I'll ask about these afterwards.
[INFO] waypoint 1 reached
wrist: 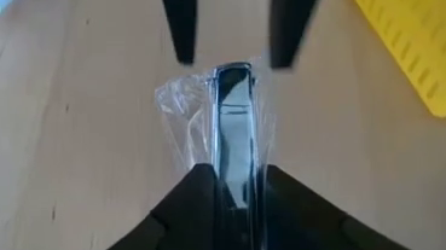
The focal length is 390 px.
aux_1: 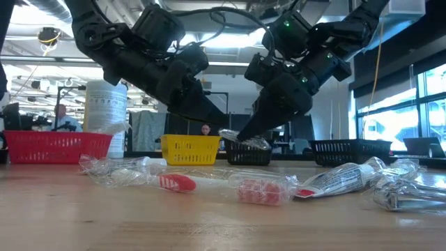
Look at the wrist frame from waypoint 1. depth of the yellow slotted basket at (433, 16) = 15.2 cm
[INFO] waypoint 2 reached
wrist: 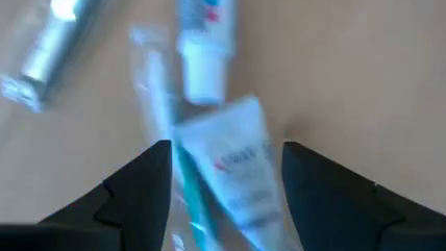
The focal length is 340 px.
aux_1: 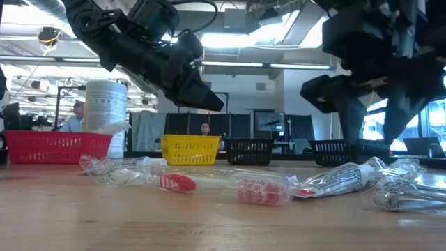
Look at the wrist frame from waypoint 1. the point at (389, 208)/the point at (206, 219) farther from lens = the point at (389, 208)
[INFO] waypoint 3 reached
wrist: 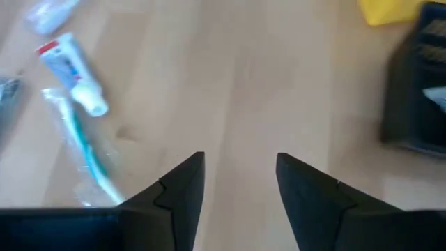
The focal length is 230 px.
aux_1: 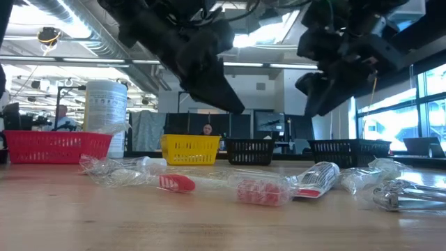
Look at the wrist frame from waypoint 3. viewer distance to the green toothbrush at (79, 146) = 20.0 cm
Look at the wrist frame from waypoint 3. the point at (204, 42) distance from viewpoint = 22.4 cm
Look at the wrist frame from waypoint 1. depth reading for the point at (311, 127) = 17.3 cm
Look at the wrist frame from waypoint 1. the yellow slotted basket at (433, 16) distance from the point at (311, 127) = 6.3 cm
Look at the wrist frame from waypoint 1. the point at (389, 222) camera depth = 15.7 cm
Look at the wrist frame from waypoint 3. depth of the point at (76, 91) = 19.8 cm
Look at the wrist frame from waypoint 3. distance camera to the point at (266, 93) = 21.0 cm
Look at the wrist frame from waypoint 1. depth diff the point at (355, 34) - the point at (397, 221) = 4.0 cm
